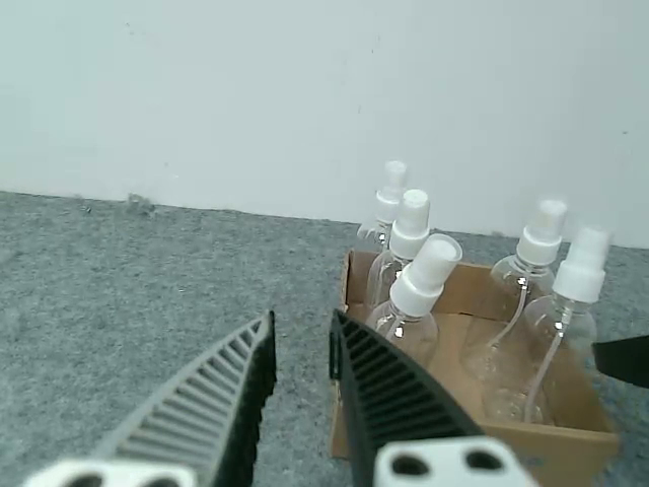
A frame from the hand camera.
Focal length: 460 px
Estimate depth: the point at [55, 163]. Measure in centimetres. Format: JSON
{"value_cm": 47.9}
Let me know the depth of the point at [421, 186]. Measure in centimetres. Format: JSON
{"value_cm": 48.3}
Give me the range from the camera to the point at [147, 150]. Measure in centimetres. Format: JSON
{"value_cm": 46.7}
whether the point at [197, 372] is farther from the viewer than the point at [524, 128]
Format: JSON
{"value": false}
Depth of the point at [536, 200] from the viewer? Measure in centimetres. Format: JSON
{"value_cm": 48.5}
